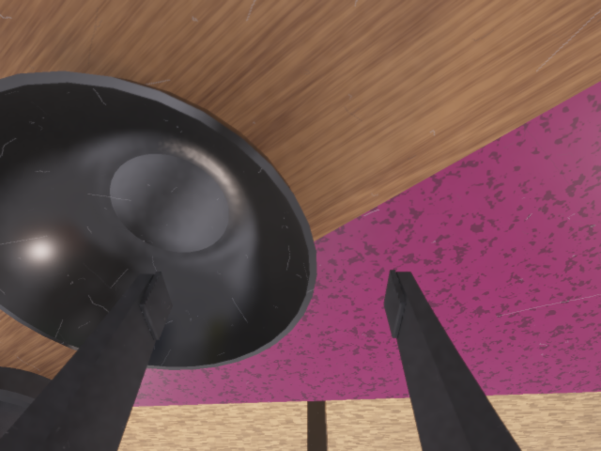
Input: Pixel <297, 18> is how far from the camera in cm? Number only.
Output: 12.6
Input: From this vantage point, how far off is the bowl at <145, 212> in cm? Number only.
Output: 17.4
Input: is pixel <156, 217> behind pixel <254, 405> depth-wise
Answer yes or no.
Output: No
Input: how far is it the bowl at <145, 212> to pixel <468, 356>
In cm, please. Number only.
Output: 24.6
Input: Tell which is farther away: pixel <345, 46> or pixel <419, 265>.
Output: pixel <419, 265>
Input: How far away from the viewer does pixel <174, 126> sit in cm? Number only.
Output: 14.0
